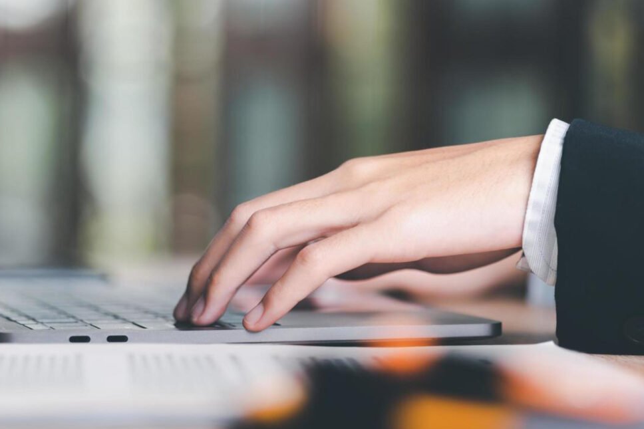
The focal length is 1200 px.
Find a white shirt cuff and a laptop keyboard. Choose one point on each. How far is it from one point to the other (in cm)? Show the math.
White shirt cuff: pixel (544, 207), depth: about 51.8 cm
Laptop keyboard: pixel (89, 308), depth: about 55.4 cm
Offset across the image: about 20.7 cm
Depth offset = 55.4 - 51.8 = 3.6 cm
Straight-line distance = sqrt(offset across the image^2 + depth offset^2) = sqrt(20.7^2 + 3.6^2) = 21.0 cm
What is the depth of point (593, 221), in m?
0.481
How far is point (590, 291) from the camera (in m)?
0.480
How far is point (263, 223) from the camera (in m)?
0.518
